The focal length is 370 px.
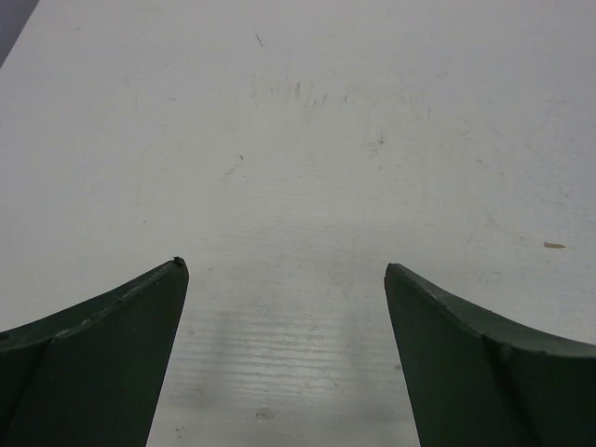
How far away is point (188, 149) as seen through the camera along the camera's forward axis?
243 mm

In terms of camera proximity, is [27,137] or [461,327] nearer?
[461,327]

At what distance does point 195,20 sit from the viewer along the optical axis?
11.85 inches

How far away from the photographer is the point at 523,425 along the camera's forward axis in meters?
0.062

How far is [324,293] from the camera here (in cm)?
20.2

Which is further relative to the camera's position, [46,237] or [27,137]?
[27,137]

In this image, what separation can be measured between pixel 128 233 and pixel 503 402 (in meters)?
0.205

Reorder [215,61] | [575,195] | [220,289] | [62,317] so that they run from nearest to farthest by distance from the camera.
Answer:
[62,317] → [220,289] → [575,195] → [215,61]

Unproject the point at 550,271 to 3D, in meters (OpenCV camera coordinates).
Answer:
(0.148, 0.025, 0.210)

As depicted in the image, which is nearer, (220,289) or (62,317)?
(62,317)

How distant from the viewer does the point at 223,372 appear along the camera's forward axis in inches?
7.23

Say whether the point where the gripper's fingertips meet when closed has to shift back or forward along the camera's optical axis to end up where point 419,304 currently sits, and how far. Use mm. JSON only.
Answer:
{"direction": "back", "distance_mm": 42}

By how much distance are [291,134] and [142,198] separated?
4.17 inches

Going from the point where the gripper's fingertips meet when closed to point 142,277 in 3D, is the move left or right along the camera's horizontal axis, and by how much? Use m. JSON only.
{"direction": "left", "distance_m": 0.047}

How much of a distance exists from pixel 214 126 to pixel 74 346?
0.199m

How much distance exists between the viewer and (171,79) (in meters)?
0.270

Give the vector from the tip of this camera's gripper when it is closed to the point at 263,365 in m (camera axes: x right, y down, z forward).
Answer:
(-0.012, 0.053, 0.036)

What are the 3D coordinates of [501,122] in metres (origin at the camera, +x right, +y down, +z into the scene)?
(0.147, -0.075, 0.259)

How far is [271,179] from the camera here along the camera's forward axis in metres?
0.234

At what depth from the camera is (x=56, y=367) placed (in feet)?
0.234

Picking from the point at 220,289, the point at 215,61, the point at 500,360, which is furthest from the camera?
the point at 215,61

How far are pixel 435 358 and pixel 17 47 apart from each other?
14.16 inches

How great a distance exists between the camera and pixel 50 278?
0.203 m

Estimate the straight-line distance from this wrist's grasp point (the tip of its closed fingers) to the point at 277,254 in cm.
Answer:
6.3

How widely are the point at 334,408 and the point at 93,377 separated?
12.6 centimetres

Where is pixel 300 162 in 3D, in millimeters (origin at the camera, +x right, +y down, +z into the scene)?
(3, -43, 240)

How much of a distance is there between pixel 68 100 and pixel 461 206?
0.918 feet
